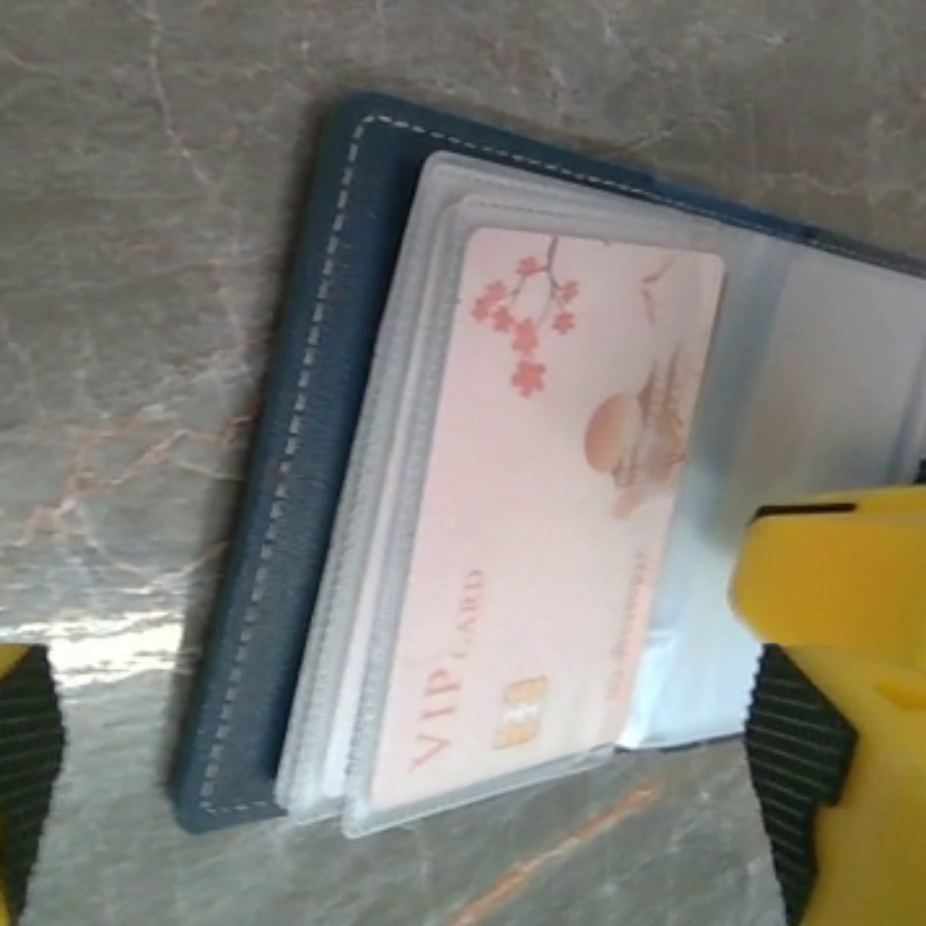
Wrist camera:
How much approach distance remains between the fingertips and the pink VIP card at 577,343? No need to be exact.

64 mm.

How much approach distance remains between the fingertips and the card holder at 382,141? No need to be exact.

59 mm.

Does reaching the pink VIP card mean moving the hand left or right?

Right.

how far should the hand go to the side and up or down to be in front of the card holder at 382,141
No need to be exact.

3 mm to the left, 35 mm up.

